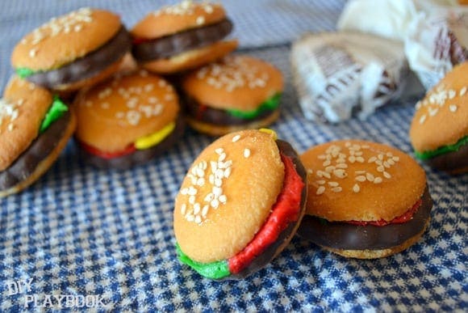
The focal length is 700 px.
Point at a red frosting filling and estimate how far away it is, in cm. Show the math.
Position in the image: (274, 218)
Endpoints: (236, 272), (299, 176)
Size in pixels = √((299 - 236)² + (272 - 176)²) = 115 px
Real size ≈ 2.8 cm
Depth = focal length × real size / size in pixels = 700 × 2.8 / 115 = 17.0 cm
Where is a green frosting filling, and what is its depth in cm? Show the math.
Position in the image: (205, 267)
Endpoints: (177, 255), (230, 274)
Size in pixels = √((230 - 177)² + (274 - 255)²) = 56 px
Real size ≈ 1.4 cm
Depth = focal length × real size / size in pixels = 700 × 1.4 / 56 = 17.5 cm
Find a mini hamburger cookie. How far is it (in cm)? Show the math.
Position in the image: (240, 204)
Endpoints: (198, 272), (278, 141)
Size in pixels = √((278 - 198)² + (272 - 141)²) = 153 px
Real size ≈ 3.9 cm
Depth = focal length × real size / size in pixels = 700 × 3.9 / 153 = 17.8 cm
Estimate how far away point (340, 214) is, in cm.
18.5
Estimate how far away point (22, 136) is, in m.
0.216
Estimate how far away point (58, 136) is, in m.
0.225
